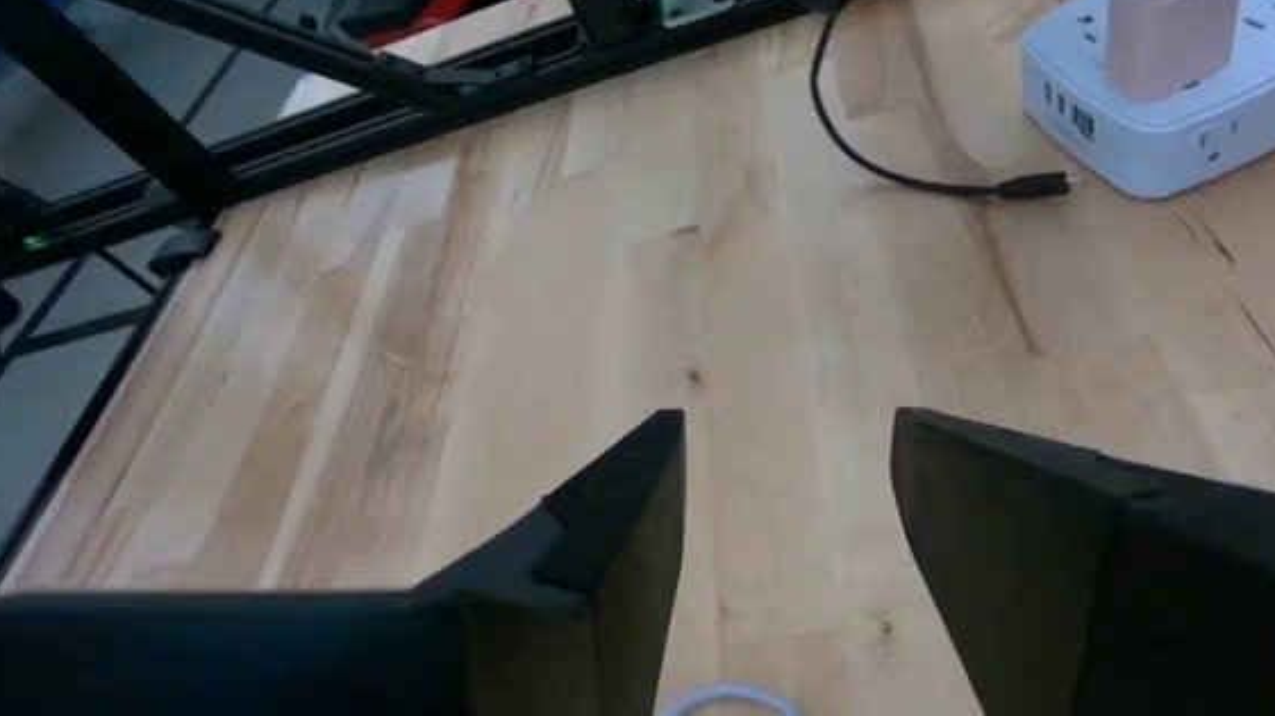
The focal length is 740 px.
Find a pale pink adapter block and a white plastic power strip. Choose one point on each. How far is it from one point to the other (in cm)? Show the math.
Pale pink adapter block: at (1180, 12), depth: about 26.7 cm
White plastic power strip: at (1169, 139), depth: about 28.2 cm
Gap in the image plane: about 4.3 cm
Depth gap = 28.2 - 26.7 = 1.5 cm
Total distance = sqrt(gap in the image plane^2 + depth gap^2) = sqrt(4.3^2 + 1.5^2) = 4.6 cm
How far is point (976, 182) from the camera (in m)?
0.35
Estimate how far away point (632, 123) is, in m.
0.47
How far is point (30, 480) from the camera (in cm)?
44.5
